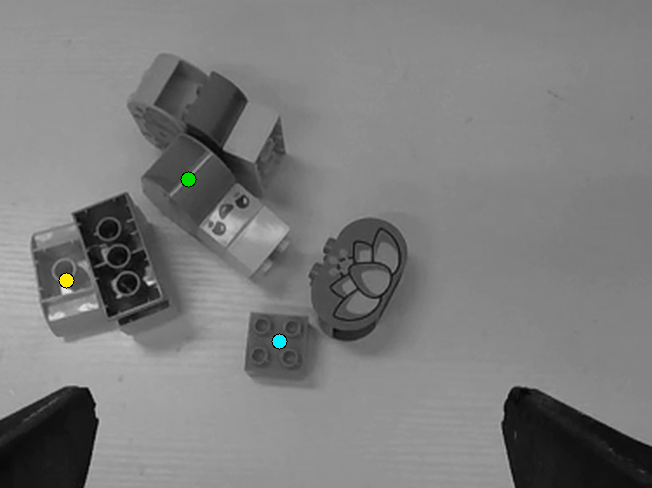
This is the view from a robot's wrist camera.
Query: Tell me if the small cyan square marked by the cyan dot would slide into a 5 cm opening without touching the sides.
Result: Yep.
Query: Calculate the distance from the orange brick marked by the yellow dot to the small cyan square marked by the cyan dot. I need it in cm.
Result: Approx. 12.0 cm.
